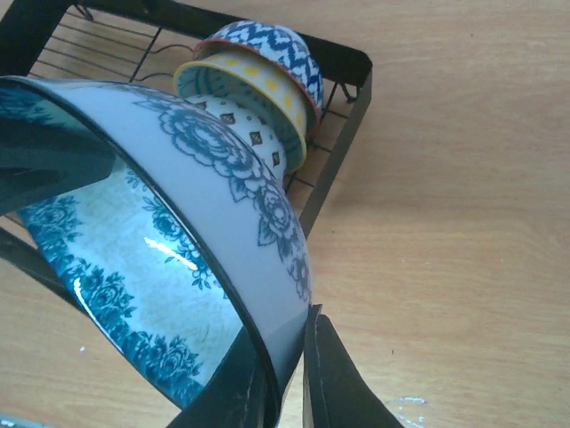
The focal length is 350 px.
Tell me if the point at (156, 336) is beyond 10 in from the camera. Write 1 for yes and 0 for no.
0
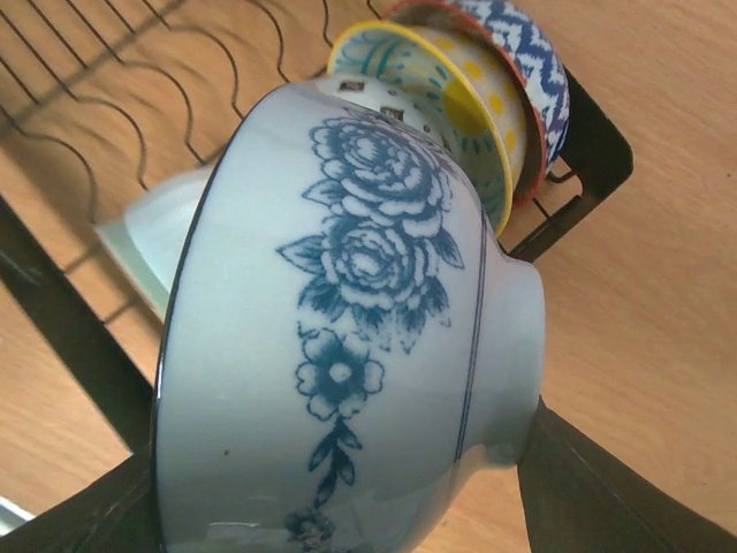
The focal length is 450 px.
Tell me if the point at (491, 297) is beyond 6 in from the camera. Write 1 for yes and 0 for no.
0
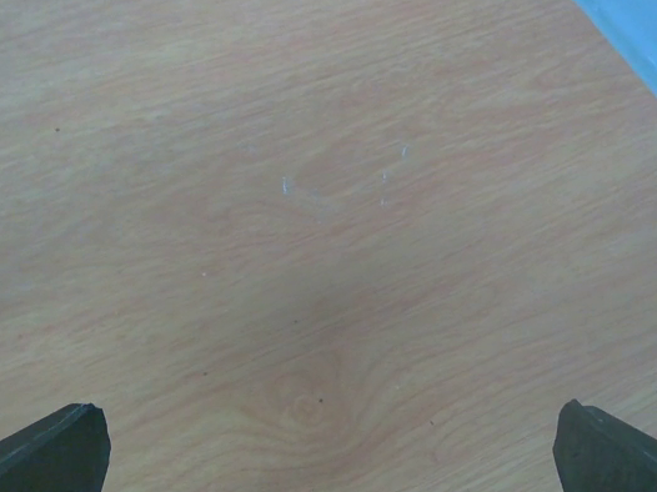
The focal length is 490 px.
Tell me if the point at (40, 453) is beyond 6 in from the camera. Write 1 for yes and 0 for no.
0
